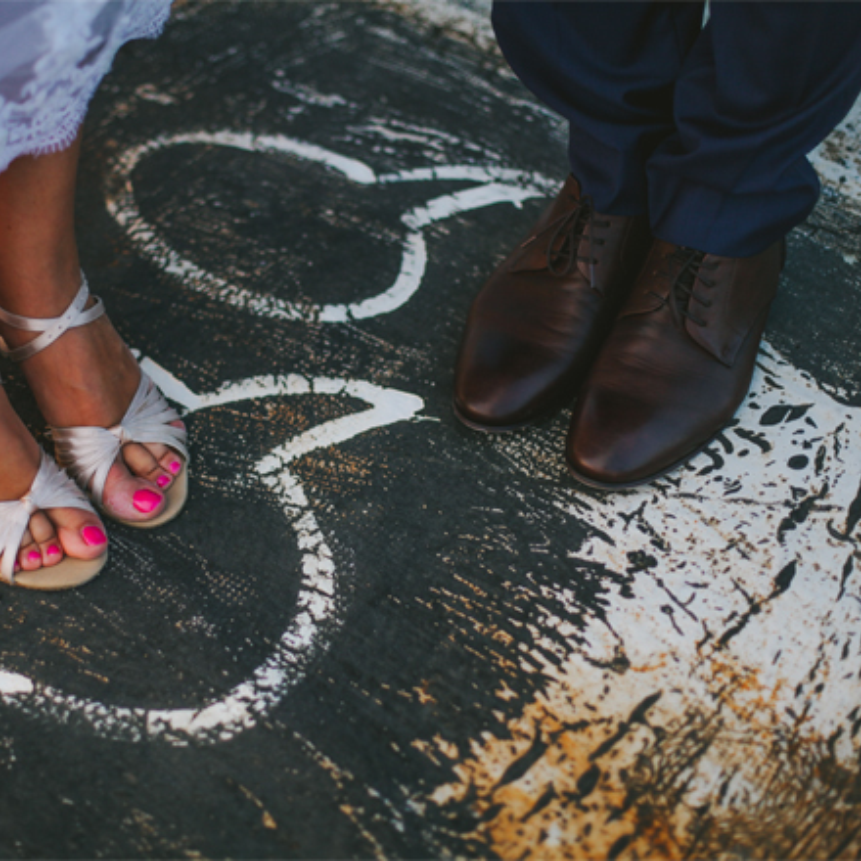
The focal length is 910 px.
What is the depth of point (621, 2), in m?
0.556
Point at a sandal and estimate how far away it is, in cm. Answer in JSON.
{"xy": [87, 441], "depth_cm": 59.6}
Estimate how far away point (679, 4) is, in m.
0.568
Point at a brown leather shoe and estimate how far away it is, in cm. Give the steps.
Pixel: (546, 314)
Opposite edges: (474, 427), (607, 216)
Apparent size = √((607 - 474)² + (427 - 216)²) = 249 px
True size ≈ 17.5 cm
Distance from the camera = focal length · true size / apparent size = 910 · 17.5 / 249 = 64.0 cm
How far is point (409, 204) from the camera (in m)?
0.805
